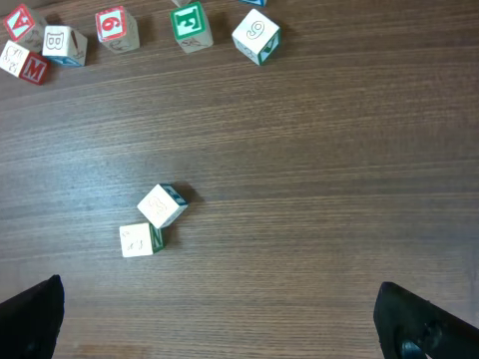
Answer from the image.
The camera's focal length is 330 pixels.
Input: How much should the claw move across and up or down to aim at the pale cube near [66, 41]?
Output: Left: 0.153 metres and up: 0.063 metres.
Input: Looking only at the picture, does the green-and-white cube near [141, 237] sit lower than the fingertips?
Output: No.
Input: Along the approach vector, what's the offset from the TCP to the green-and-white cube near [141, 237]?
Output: 0.175 metres.
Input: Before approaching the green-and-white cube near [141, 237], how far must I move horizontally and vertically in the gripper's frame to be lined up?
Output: Left: 0.073 metres and down: 0.101 metres.
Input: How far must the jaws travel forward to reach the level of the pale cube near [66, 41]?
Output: 0.272 metres.
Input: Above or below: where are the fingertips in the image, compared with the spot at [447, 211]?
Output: Below.
